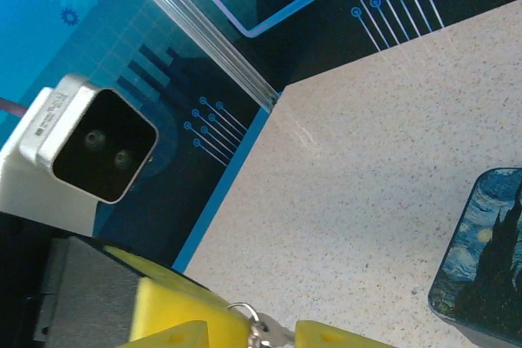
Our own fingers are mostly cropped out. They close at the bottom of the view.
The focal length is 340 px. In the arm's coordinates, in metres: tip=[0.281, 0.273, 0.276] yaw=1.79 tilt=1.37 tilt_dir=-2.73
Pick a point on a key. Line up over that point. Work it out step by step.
Key: pixel (266, 339)
Spot straight below the gripper: below the picture
Error right in the picture ≈ -0.007 m
Error up in the picture ≈ 0.008 m
Picture right, in the arm's axes = (cos(yaw), sin(yaw)) = (cos(1.79), sin(1.79)) = (-0.217, 0.976)
Picture up, in the arm's axes = (-sin(yaw), cos(yaw)) = (-0.976, -0.217)
Move = error right · picture right + error up · picture up = -0.007 · (-0.217, 0.976) + 0.008 · (-0.976, -0.217) = (-0.006, -0.009) m
New position = tip + move = (0.281, 0.273) + (-0.006, -0.009) = (0.275, 0.264) m
Distance to move = √((-0.006)² + (-0.009)²) = 0.011 m
Already lined up (within 0.02 m)? 0.011 < 0.02, so yes
